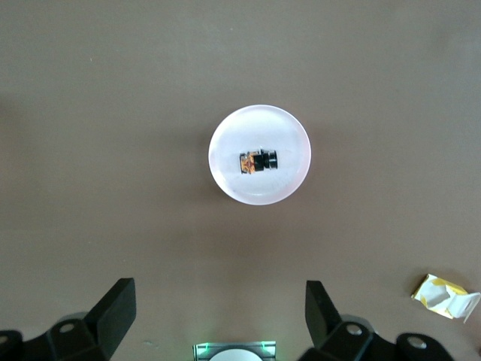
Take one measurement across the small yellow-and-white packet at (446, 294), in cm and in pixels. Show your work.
Physical size ≈ 7.4 cm
Endpoints: (439, 314), (451, 283)
Size in pixels = sqrt((451 - 439)^2 + (314 - 283)^2) = 33 px
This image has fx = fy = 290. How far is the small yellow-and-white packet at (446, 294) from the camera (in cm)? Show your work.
Distance from the camera = focal length * physical size / size in pixels = 290 * 7.4 / 33 = 65.0 cm
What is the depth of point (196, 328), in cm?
66.8
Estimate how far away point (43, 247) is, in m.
0.593
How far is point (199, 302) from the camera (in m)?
0.646
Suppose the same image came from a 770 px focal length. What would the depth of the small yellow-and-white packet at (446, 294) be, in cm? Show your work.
Distance from the camera = focal length * physical size / size in pixels = 770 * 7.4 / 33 = 172.7 cm
